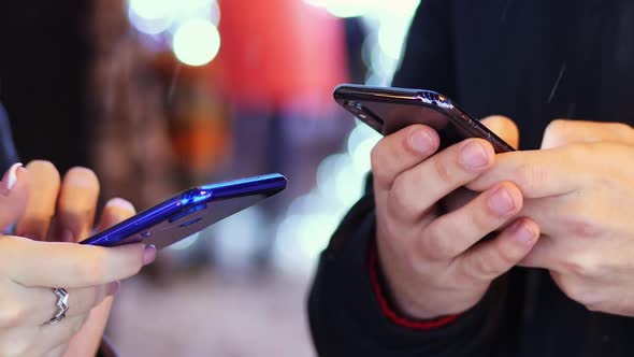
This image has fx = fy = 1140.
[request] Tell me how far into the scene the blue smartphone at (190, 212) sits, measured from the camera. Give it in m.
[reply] It's roughly 0.537 metres from the lens.
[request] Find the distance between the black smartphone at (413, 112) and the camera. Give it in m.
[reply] Depth: 0.565 metres.
